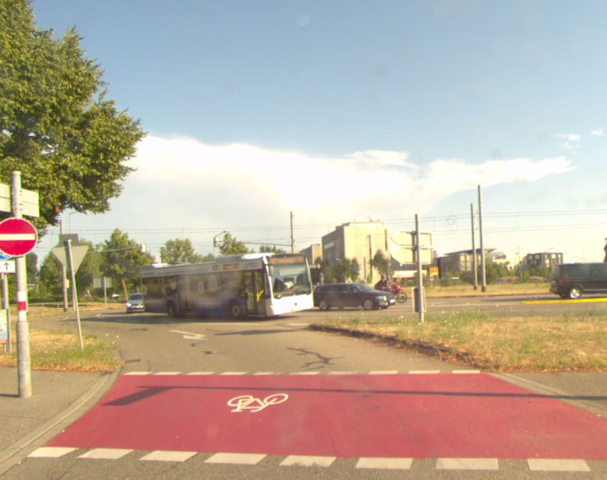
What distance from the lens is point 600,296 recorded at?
977 inches

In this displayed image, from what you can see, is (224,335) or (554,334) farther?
(224,335)

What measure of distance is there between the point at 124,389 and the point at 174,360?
338cm

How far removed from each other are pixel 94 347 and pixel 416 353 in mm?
9584

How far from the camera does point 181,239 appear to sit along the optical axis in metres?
72.9

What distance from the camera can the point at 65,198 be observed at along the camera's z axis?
1602 cm

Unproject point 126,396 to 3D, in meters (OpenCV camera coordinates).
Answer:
(-2.82, 2.63, 8.44)

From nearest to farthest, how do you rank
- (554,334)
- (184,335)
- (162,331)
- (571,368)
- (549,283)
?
(571,368)
(554,334)
(184,335)
(162,331)
(549,283)

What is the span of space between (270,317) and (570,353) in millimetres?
14514

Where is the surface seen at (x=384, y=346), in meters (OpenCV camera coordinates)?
(2.09, 2.67, 11.66)

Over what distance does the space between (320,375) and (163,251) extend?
217 feet

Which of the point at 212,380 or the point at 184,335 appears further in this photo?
the point at 184,335

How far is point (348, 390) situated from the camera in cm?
732

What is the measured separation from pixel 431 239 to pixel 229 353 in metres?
6.99

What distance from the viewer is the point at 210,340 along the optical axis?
53.4ft

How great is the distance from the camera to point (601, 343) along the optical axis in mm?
8226

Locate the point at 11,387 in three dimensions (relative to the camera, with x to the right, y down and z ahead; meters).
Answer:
(-5.28, 2.82, 9.92)

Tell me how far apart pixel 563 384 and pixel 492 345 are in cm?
338

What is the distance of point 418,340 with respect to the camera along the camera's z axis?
36.1 ft

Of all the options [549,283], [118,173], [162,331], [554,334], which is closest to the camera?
[554,334]

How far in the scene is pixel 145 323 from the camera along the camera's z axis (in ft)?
84.6

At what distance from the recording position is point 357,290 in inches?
965

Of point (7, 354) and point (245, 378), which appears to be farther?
point (7, 354)
